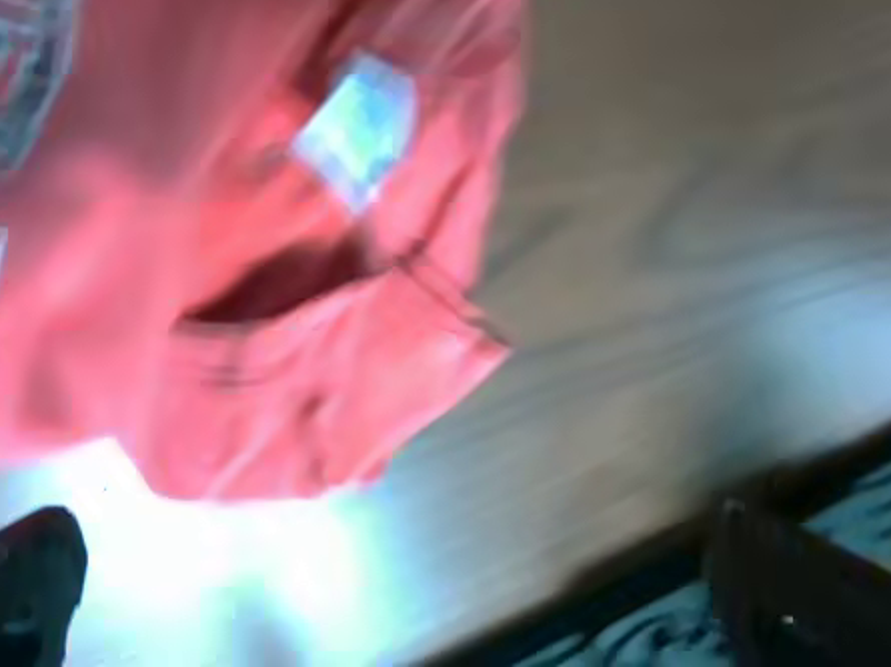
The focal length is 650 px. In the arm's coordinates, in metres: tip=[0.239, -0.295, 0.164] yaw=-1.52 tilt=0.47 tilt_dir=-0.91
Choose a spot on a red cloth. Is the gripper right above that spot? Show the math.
Red cloth: at (93, 333)
Spot straight below the gripper: (250, 348)
Offset right in the image ~ -0.044 m
Offset up in the image ~ 0.009 m
Image right, in the arm's axes = (cos(yaw), sin(yaw)) = (cos(-1.52), sin(-1.52)) = (0.051, -0.999)
Image up, in the arm's axes = (-sin(yaw), cos(yaw)) = (0.999, 0.051)
Move = offset right * image right + offset up * image up = -0.044 * (0.051, -0.999) + 0.009 * (0.999, 0.051) = (0.007, 0.044) m
Goal = tip + move = (0.239, -0.295) + (0.007, 0.044) = (0.246, -0.251) m
Length of the move = sqrt(0.007**2 + 0.044**2) = 0.045 m
Lined up (within 0.02 m)? 0.045 >= 0.02, so no
